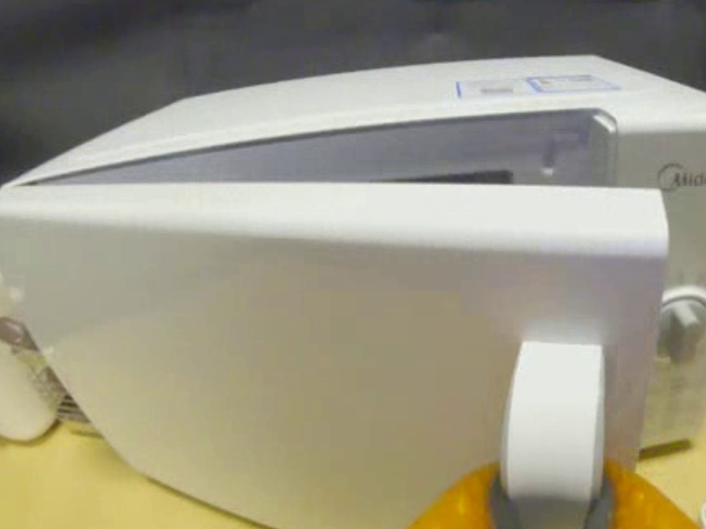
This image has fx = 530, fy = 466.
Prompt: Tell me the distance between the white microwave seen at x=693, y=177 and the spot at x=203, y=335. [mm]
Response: Somewhere around 221mm.

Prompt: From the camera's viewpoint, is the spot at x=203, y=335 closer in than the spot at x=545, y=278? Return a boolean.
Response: False

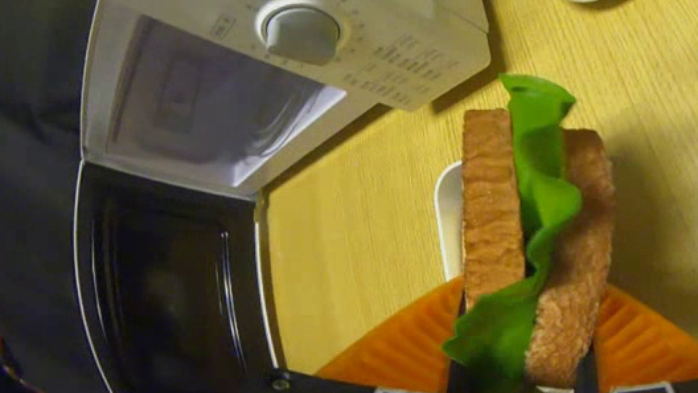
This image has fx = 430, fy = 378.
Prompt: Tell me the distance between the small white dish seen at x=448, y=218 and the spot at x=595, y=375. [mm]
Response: Somewhere around 141mm.

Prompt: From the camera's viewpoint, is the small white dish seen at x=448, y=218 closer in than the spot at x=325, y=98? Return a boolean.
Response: True

